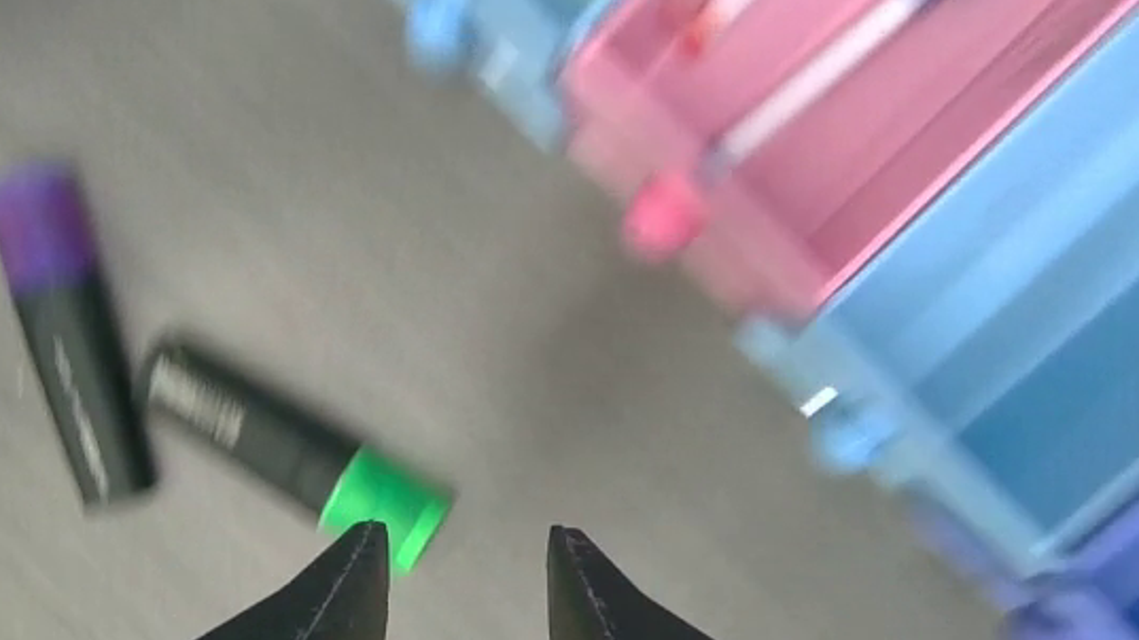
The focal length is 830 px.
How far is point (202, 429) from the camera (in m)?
0.262
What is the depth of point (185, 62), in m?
0.246
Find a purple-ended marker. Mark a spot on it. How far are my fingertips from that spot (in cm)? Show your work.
Where the fingertips would meet: at (464, 540), depth: about 14.9 cm
Purple-ended marker: at (37, 208), depth: about 24.3 cm
Ahead = object depth - fingertip depth = 24.3 - 14.9 = 9.4 cm
Right of the fingertips: about -12.8 cm
Down from the fingertips: about -8.6 cm
Total distance = sqrt(ahead^2 + right^2 + down^2) = sqrt(9.4^2 + (-12.8)^2 + (-8.6)^2) = 18.1 cm
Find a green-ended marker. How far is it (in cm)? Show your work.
Pixel: (249, 420)
Opposite edges: (145, 364), (431, 538)
Size in pixels = sqrt((431 - 145)^2 + (538 - 364)^2) = 335 px
Physical size: about 10.7 cm
Distance from the camera = focal length * physical size / size in pixels = 830 * 10.7 / 335 = 26.5 cm
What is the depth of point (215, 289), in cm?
25.7
